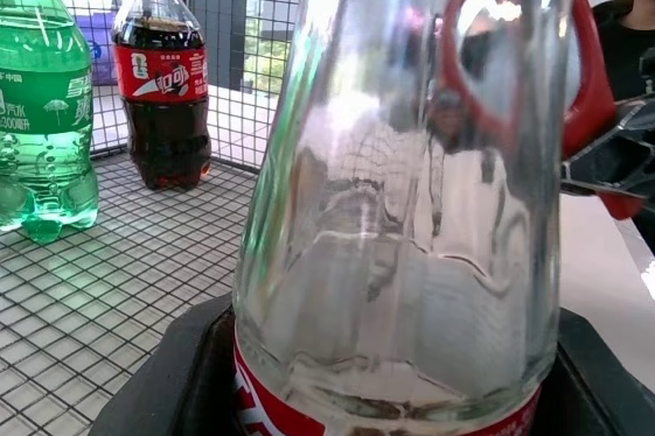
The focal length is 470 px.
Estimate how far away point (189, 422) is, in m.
0.061
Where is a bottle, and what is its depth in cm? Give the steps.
Location: (158, 40)
Edge pixels: (122, 94), (207, 85)
Apparent size = √((207 - 122)² + (94 - 85)²) = 85 px
Physical size ≈ 5.5 cm
Depth = focal length · physical size / apparent size = 470 · 5.5 / 85 = 30.4 cm
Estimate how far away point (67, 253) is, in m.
0.260
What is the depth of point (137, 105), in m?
0.302
